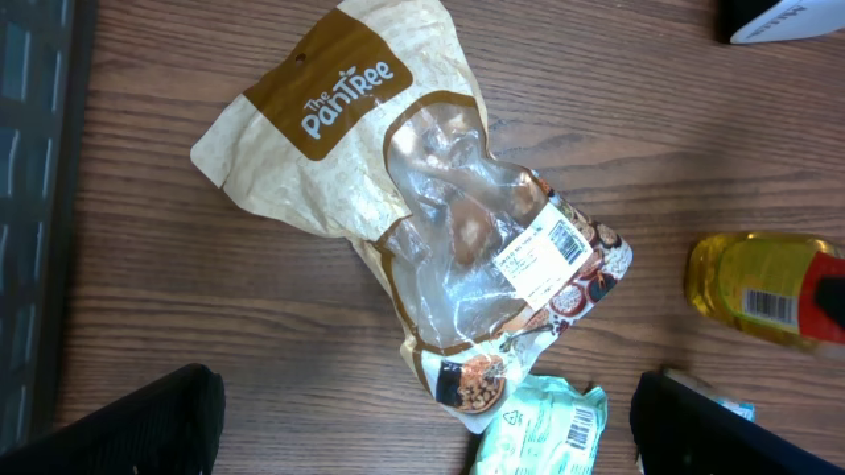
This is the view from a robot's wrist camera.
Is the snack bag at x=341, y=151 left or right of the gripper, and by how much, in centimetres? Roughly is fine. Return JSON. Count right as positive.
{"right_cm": -4}
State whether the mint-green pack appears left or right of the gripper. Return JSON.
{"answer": "right"}
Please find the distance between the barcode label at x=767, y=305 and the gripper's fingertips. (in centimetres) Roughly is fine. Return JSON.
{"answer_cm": 22}
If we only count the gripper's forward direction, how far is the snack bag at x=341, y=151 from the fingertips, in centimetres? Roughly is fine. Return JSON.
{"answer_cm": 13}
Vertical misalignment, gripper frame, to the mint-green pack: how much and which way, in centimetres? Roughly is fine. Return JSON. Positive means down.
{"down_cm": 14}
